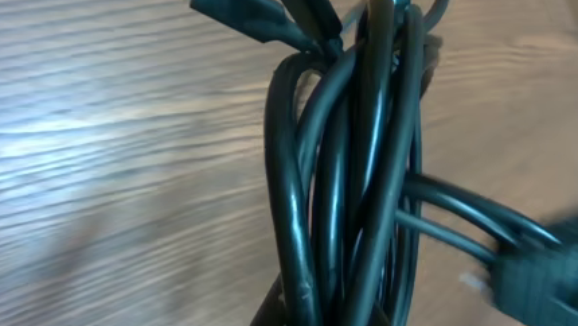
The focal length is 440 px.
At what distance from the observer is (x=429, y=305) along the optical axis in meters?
0.40

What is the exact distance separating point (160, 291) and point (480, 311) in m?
0.32

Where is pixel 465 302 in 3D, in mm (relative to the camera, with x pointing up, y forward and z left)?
(-137, 422, -174)

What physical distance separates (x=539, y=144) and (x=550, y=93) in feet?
0.33

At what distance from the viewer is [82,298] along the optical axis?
254mm

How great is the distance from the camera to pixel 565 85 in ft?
2.09

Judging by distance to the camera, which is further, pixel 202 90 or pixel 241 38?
pixel 241 38

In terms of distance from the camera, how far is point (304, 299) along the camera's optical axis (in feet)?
0.22

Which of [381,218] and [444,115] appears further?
[444,115]

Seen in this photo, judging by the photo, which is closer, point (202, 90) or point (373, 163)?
point (373, 163)

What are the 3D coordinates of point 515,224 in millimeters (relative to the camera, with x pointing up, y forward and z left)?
(-15, 105, -57)

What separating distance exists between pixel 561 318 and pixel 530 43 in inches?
23.96

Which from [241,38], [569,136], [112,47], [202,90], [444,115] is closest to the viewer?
[112,47]

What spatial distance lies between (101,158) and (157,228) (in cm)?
5.4

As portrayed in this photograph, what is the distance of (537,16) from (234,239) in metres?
0.59

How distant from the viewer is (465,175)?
0.46 metres

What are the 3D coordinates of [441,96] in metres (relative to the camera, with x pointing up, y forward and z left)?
(0.072, 0.459, -0.166)

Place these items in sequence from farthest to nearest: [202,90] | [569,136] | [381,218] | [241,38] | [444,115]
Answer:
[569,136], [444,115], [241,38], [202,90], [381,218]

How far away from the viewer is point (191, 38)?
12.38 inches

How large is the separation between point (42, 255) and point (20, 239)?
0.044ft

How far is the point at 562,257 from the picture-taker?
0.10 meters

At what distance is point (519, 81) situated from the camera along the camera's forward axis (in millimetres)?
559

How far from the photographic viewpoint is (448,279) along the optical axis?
0.41 meters
